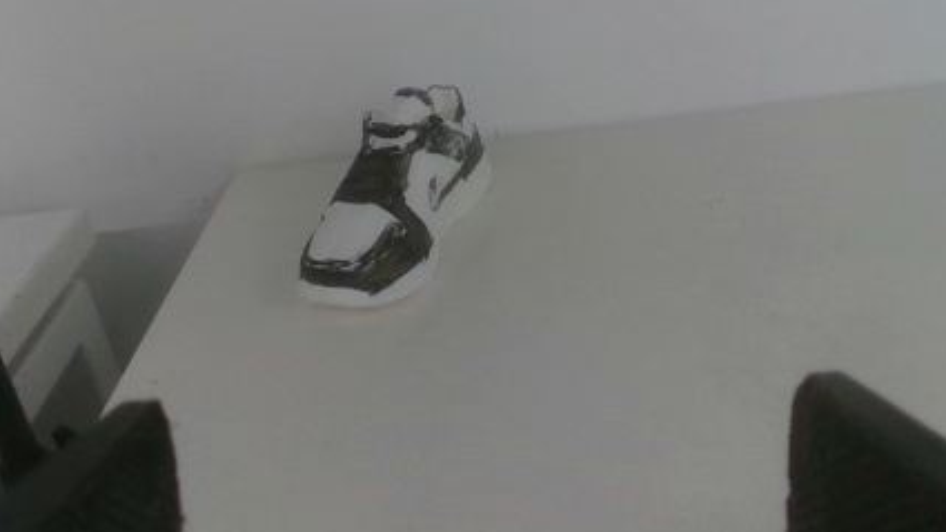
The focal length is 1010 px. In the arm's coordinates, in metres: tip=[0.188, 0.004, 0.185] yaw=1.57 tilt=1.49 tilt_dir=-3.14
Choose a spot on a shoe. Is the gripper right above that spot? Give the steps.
Shoe: at (419, 176)
Going straight down, the gripper lands: below the picture
Gap right in the picture ≈ -0.038 m
Gap up in the picture ≈ 0.377 m
Picture right, in the arm's axes = (cos(yaw), sin(yaw)) = (cos(1.57), sin(1.57)) = (0.001, 1.000)
Picture up, in the arm's axes = (-sin(yaw), cos(yaw)) = (-1.000, 0.001)
Move = gap right · picture right + gap up · picture up = -0.038 · (0.001, 1.000) + 0.377 · (-1.000, 0.001) = (-0.377, -0.038) m
New position = tip + move = (0.188, 0.004) + (-0.377, -0.038) = (-0.189, -0.034) m
Distance to move = √((-0.377)² + (-0.038)²) = 0.379 m
Lined up (within 0.02 m)? 0.379 ≥ 0.02, so no
